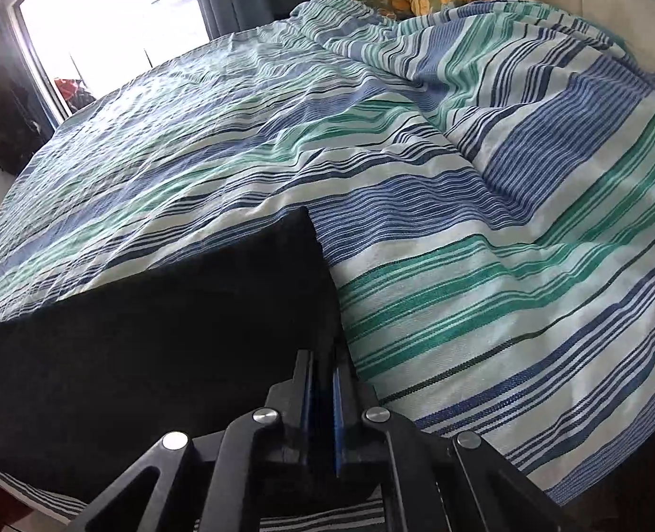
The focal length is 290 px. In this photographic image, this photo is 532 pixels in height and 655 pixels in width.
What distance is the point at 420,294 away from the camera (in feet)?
0.424

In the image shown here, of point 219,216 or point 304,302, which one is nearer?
point 304,302

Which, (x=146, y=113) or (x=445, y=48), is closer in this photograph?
(x=445, y=48)

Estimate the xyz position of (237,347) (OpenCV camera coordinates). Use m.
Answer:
(-0.041, 0.037, 0.126)

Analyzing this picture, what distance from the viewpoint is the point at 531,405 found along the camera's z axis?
0.284 feet

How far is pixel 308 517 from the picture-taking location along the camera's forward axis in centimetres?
8.7

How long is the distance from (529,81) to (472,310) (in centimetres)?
19.2

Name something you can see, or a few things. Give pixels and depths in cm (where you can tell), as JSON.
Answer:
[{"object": "pants", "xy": [137, 328], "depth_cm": 14.1}, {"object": "window", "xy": [113, 19]}]

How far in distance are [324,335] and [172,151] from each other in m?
0.345

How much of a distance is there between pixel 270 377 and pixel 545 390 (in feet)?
0.389

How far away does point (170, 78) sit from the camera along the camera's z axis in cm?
80.3

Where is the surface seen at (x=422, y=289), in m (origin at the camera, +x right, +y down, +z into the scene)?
(0.044, 0.011, 0.130)

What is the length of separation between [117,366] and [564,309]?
249 mm

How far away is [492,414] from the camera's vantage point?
0.295 feet

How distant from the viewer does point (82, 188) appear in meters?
0.358

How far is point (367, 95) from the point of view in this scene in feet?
0.915

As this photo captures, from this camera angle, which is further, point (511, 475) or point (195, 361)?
point (195, 361)

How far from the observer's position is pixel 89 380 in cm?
12.9
